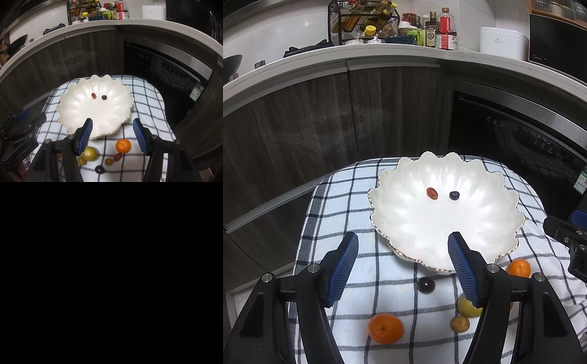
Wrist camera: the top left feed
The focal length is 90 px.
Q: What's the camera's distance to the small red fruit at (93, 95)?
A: Looks like 0.368 m.
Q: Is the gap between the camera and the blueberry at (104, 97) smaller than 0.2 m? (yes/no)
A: No.
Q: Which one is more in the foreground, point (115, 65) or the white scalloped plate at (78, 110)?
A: I'd say the white scalloped plate at (78, 110).
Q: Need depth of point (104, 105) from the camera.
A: Around 0.344 m.
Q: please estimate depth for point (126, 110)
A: Approximately 0.275 m.
